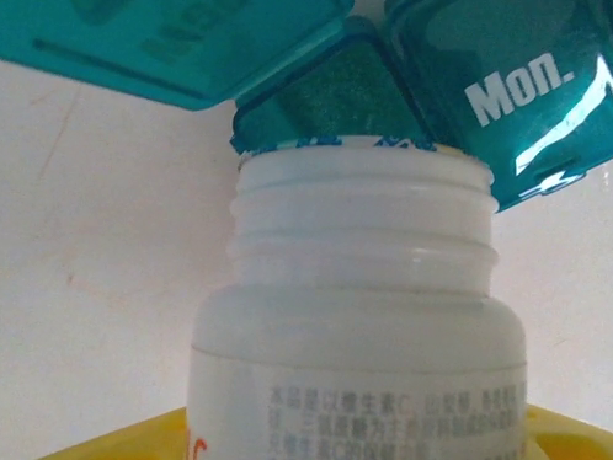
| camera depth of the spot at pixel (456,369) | 5.5 centimeters |
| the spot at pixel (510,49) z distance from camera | 6.9 centimeters |
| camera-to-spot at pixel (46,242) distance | 12.3 centimeters |
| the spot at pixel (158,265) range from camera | 12.4 centimeters |
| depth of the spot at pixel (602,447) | 6.5 centimeters |
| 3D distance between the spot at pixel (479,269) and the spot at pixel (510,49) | 3.3 centimeters |
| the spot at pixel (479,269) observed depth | 6.3 centimeters |
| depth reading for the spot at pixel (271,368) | 5.6 centimeters |
